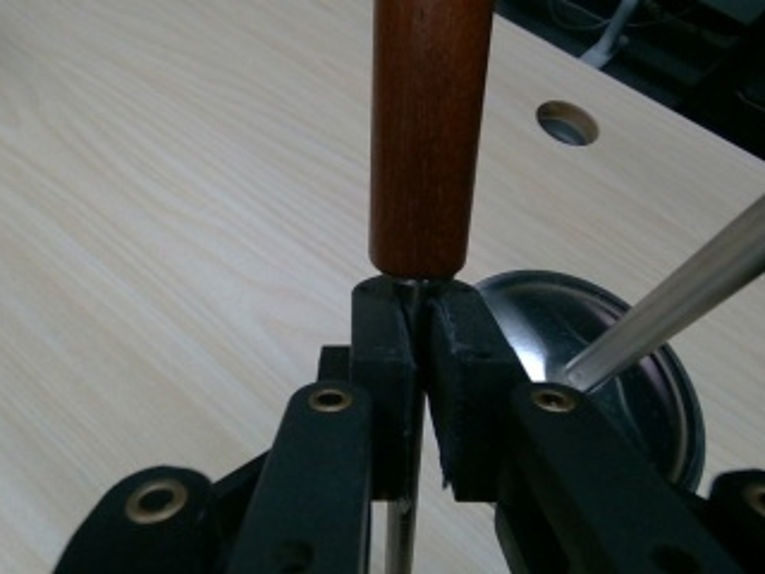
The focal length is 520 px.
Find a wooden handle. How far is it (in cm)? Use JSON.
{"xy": [431, 32], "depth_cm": 7.4}
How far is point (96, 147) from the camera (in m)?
0.315
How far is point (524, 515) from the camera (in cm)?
7.1
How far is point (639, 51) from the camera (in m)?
1.613
